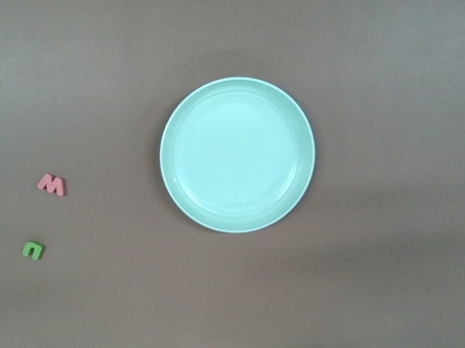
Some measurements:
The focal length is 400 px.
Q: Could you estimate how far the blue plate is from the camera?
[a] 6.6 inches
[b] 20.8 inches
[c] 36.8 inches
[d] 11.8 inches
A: b
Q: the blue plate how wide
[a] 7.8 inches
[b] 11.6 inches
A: a
